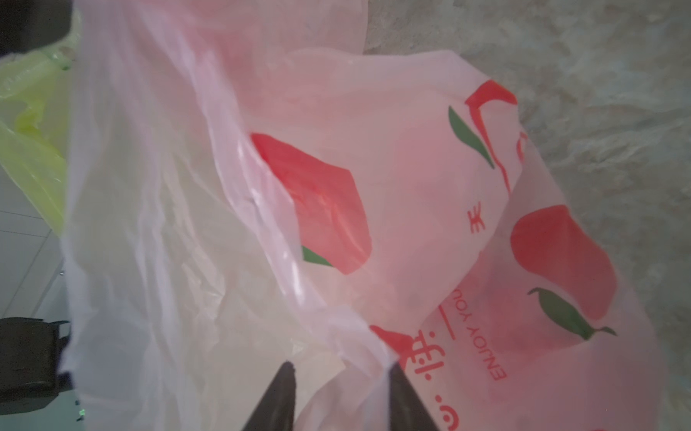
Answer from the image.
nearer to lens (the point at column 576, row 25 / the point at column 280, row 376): point at column 280, row 376
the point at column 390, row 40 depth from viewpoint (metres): 0.29
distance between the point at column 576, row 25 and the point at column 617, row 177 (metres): 0.12
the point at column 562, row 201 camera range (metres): 0.19
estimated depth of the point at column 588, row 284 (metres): 0.17
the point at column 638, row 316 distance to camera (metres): 0.16
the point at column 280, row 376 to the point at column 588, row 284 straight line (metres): 0.20
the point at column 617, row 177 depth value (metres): 0.18
